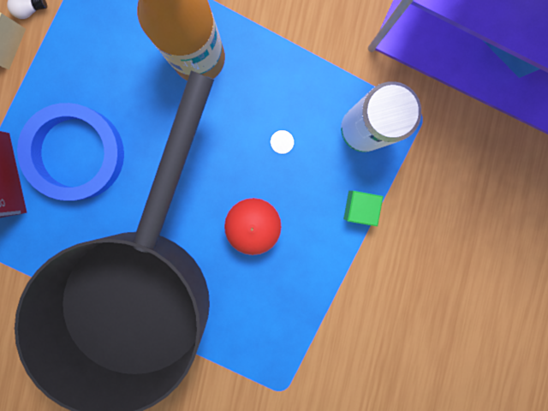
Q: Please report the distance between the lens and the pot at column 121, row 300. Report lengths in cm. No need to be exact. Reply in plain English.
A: Roughly 55 cm.
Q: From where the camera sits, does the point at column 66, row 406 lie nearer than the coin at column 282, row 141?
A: Yes.
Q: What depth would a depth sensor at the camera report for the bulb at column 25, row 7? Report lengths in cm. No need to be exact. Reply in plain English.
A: Approximately 52 cm.
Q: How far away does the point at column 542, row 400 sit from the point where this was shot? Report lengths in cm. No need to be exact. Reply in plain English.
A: 56 cm from the camera.
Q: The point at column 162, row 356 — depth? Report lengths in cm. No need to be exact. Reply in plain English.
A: Its depth is about 55 cm.
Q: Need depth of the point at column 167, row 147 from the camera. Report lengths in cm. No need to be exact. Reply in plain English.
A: 43 cm or so.
